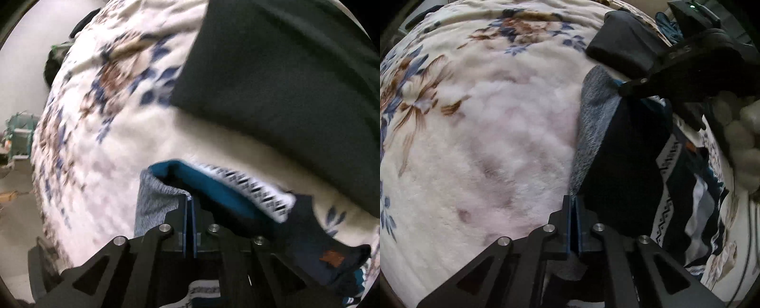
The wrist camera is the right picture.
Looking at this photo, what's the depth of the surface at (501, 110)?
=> 11.5 cm
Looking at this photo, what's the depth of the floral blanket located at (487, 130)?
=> 10.7 cm
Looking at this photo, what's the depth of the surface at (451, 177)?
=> 8.9 cm
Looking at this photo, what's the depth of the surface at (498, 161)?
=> 10.6 cm
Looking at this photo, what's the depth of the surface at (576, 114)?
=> 13.9 cm
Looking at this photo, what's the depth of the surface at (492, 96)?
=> 11.5 cm
